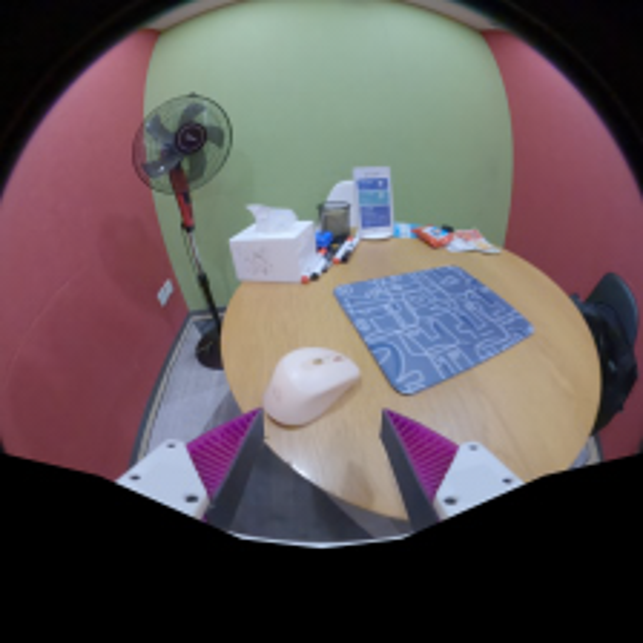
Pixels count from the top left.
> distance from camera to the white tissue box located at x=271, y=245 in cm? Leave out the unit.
44.3
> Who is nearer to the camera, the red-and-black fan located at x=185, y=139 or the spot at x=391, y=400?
spot at x=391, y=400
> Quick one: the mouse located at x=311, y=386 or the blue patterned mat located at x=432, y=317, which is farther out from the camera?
blue patterned mat
